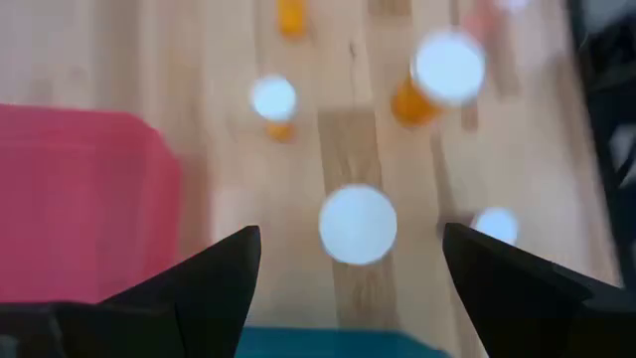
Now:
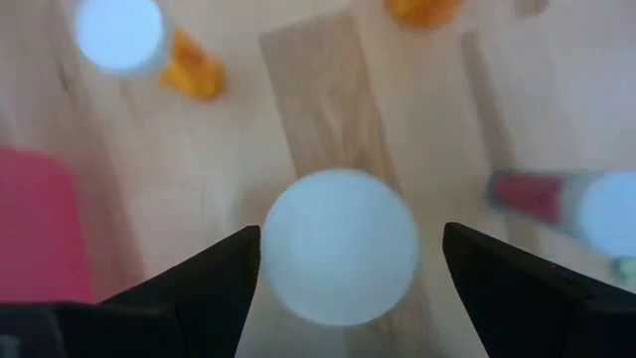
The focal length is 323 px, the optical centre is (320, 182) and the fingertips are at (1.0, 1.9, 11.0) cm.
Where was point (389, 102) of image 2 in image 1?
[387, 165]
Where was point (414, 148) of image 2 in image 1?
[398, 193]
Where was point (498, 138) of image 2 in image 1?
[447, 196]
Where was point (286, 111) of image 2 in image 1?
[325, 159]
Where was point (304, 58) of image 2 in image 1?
[342, 130]
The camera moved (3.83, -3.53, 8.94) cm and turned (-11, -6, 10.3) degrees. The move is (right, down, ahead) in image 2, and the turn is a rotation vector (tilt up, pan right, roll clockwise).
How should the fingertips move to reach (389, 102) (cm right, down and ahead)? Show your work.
Match in image 1: (387, 165)
Lens distortion: small
Without the rotation = (387, 165) rotated by (11, 6, -10.3) degrees = (416, 84)
Parallax in x = 416 - 389 = 27 px
Pixels from centre = 416 - 320 = 96 px
Depth = (focal length * move right - pixels from centre * move ahead) / parallax = (323 * 3.83 - 96 * 8.94) / 27 = (1237.09 - 858.24) / 27 = 378.85 / 27 = 14.0 cm
Right of the camera = (x - centre x) * depth / focal length = (389 - 320) * 14.0 / 323 = 3.0 cm
Down from the camera = (y - centre y) * depth / focal length = (102 - 182) * 14.0 / 323 = -3.5 cm
From the fingertips = (right, down, depth) - fingertips = (3.0, -3.5, 14.0) - (1.0, 1.9, 11.0) = (2.0, -5.4, 3.0) cm
Would closing now pinch that exact spot? no
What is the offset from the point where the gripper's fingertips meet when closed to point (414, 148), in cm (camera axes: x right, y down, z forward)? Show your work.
Match in image 1: (398, 193)
Lens distortion: small
Without the rotation = (398, 193) rotated by (11, 6, -10.3) degrees = (431, 112)
Parallax in y = 112 - 148 = -36 px
Pixels from centre = 112 - 182 = -70 px
Depth = (focal length * move down - pixels from centre * move ahead) / parallax = (323 * (-3.53) - (-70) * 8.94) / (-36) = (-1140.19 - (-625.8)) / (-36) = -514.39 / (-36) = 14.3 cm
Right of the camera = (x - centre x) * depth / focal length = (414 - 320) * 14.3 / 323 = 4.2 cm
Down from the camera = (y - centre y) * depth / focal length = (148 - 182) * 14.3 / 323 = -1.5 cm
From the fingertips = (right, down, depth) - fingertips = (4.2, -1.5, 14.3) - (1.0, 1.9, 11.0) = (3.2, -3.4, 3.3) cm
Would closing now pinch that exact spot? no
